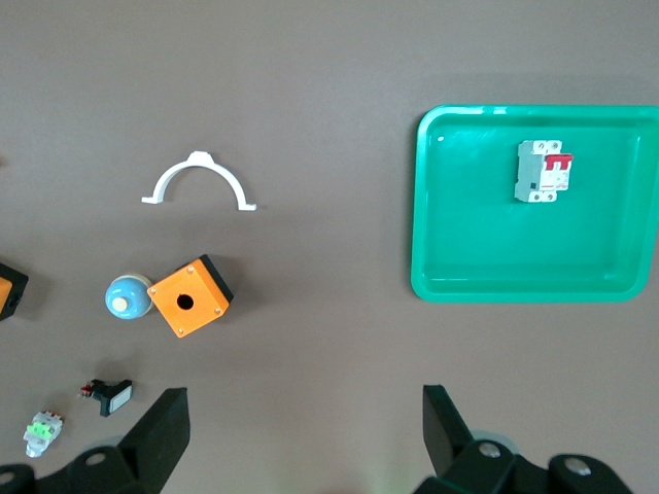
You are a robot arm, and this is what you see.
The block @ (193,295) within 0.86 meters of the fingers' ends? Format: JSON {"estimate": true}
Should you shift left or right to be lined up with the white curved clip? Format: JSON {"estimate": "left"}
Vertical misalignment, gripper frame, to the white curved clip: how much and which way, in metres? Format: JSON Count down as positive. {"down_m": -0.135}
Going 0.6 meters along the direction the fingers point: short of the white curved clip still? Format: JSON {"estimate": false}
